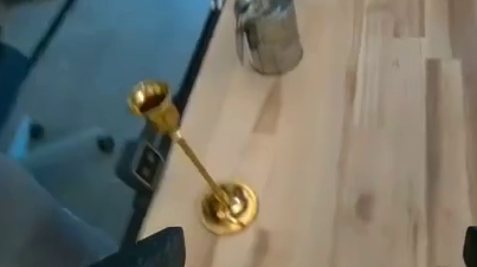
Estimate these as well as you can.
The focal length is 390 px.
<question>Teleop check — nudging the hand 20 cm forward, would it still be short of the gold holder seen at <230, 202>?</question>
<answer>yes</answer>
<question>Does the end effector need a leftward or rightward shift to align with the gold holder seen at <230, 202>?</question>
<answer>Should be left.</answer>
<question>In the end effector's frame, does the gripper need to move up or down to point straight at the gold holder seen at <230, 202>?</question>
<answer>The gripper should go down.</answer>
